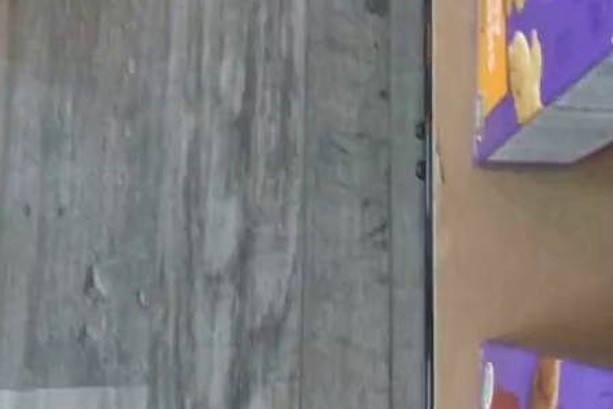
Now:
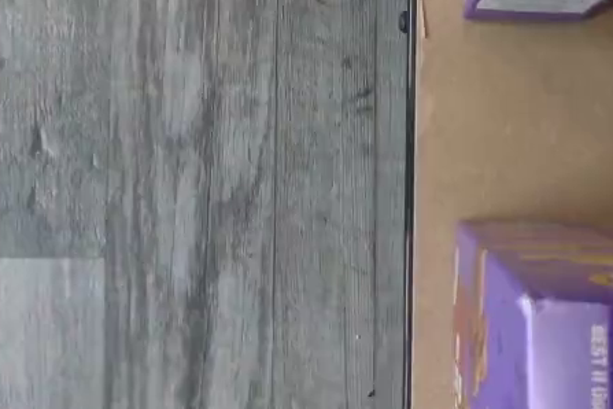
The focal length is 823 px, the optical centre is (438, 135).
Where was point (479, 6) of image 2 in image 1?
[490, 158]
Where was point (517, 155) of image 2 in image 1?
[522, 282]
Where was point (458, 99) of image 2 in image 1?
[470, 235]
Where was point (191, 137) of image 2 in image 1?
[228, 272]
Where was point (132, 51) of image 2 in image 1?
[178, 197]
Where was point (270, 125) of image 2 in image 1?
[298, 260]
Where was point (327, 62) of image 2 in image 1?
[347, 203]
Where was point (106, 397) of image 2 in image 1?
out of view
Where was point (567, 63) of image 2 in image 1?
[560, 203]
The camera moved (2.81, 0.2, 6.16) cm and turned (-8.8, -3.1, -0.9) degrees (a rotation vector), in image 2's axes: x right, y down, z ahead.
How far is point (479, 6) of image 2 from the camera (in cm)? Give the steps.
Same point in image 1: (490, 158)
Lens distortion: small
With the camera's turn undone = (490, 158) rotated by (8.8, 3.1, 0.9) degrees = (536, 32)
Disparity in x = 536 − 479 = 57 px
Pixels from centre = 536 − 438 = 98 px
Depth = (focal length × move right − pixels from centre × move ahead) / disparity = (823 × 2.81 − 98 × 6.16) / 57 = (2312.63 − 603.68) / 57 = 1708.95 / 57 = 30.0 cm
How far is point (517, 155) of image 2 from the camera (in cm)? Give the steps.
Same point in image 1: (522, 282)
Lens distortion: small
With the camera's turn undone = (522, 282) rotated by (8.8, 3.1, 0.9) degrees = (564, 156)
Disparity in x = 564 − 517 = 47 px
Pixels from centre = 564 − 438 = 126 px
Depth = (focal length × move right − pixels from centre × move ahead) / disparity = (823 × 2.81 − 126 × 6.16) / 47 = (2312.63 − 776.16) / 47 = 1536.47 / 47 = 32.7 cm
